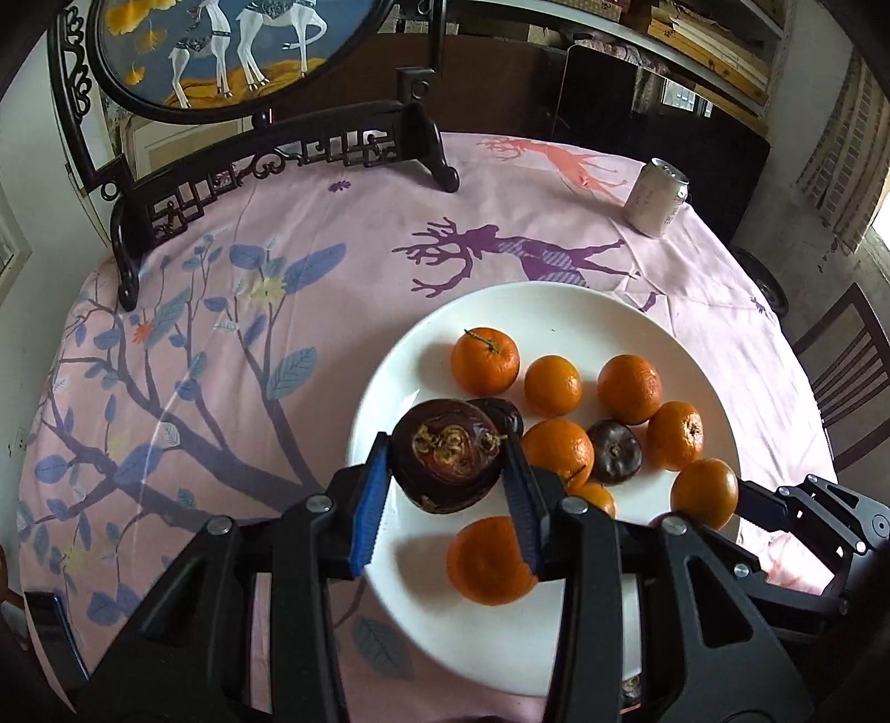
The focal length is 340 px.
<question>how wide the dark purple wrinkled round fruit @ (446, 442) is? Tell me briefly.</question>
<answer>Approximately 37 millimetres.</answer>
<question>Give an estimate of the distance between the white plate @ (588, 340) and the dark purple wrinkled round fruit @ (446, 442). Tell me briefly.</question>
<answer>approx 166 millimetres</answer>
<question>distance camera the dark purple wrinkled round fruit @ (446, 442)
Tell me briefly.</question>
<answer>The depth is 108 millimetres.</answer>
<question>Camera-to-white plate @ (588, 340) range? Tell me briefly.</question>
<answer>It's about 233 millimetres away.</answer>
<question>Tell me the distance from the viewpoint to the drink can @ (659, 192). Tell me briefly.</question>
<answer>Around 302 millimetres.</answer>
